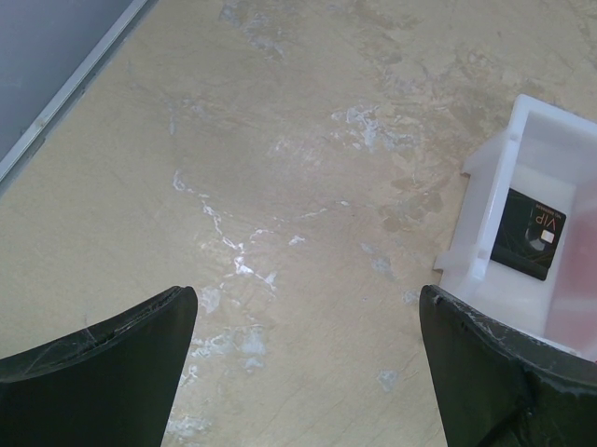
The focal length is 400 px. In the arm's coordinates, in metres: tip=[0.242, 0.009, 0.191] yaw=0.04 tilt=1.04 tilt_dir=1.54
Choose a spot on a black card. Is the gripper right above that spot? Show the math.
Black card: pixel (534, 232)
Spot straight below the gripper: (291, 303)
Gap right in the picture ~ 0.210 m
Gap up in the picture ~ 0.062 m
Picture right, in the arm's axes = (cos(yaw), sin(yaw)) = (cos(0.04), sin(0.04)) = (0.999, 0.040)
Picture up, in the arm's axes = (-sin(yaw), cos(yaw)) = (-0.040, 0.999)
Move = gap right * picture right + gap up * picture up = 0.210 * (0.999, 0.040) + 0.062 * (-0.040, 0.999) = (0.207, 0.070) m
New position = tip + move = (0.242, 0.009) + (0.207, 0.070) = (0.449, 0.079) m
Length of the move = sqrt(0.207**2 + 0.070**2) = 0.219 m
Lined up (within 0.02 m)? 0.219 >= 0.02, so no
